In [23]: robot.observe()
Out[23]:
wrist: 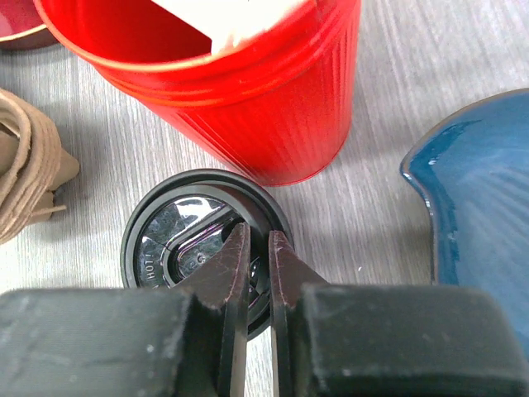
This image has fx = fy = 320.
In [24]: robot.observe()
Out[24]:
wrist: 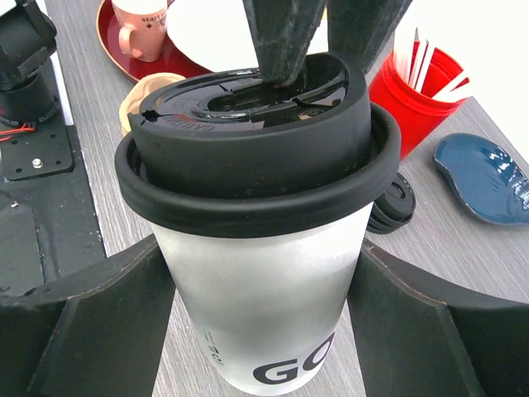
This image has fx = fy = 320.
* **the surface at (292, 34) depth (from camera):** 92 mm
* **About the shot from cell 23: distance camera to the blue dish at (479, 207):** 187 mm
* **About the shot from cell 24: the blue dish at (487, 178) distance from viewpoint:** 519 mm
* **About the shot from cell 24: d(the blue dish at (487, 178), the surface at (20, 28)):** 641 mm
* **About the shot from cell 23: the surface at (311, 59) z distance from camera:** 97 mm
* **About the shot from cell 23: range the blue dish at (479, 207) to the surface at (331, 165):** 92 mm
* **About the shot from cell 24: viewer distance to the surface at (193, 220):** 73 mm
